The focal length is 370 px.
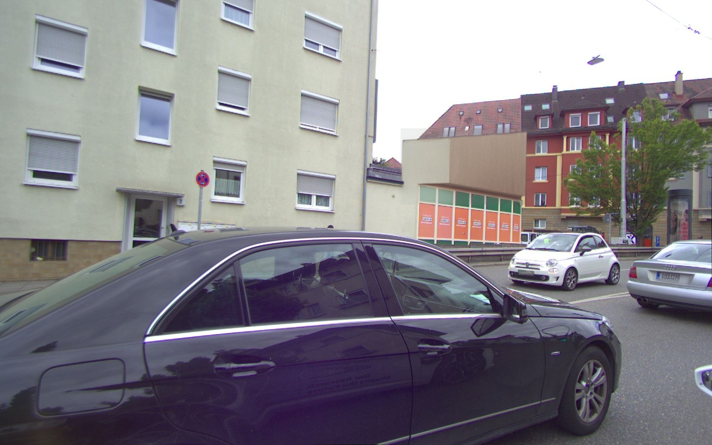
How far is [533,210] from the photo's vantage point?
47.0 meters

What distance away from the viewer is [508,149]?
48.4 metres

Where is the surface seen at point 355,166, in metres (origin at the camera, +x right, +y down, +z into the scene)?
(-0.14, -2.31, 14.89)

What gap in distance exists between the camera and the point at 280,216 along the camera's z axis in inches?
519

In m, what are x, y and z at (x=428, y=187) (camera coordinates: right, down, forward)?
(3.28, -1.69, 17.07)

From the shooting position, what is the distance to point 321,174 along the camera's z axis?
14.1 meters

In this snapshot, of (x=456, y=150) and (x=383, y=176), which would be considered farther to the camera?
(x=456, y=150)

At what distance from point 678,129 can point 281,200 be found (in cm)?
2535

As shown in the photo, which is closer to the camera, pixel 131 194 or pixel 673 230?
pixel 131 194

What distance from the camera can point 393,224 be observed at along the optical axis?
1603 cm

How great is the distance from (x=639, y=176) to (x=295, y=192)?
25.2m

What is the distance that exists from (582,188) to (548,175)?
72.4 ft

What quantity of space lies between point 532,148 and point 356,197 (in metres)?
40.5

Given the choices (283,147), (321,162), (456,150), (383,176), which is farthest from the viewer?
(456,150)

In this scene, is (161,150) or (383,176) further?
(383,176)

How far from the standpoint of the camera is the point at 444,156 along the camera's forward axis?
51357mm

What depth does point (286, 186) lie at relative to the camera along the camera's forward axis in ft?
43.5

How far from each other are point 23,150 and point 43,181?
824 mm

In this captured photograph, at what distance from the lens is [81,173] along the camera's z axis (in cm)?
1001

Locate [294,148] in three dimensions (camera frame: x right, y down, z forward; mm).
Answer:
(-2349, -2719, 13412)

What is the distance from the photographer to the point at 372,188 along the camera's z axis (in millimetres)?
15407

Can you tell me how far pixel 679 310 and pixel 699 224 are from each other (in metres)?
47.0

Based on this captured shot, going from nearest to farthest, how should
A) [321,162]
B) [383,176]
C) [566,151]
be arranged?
[321,162] → [383,176] → [566,151]
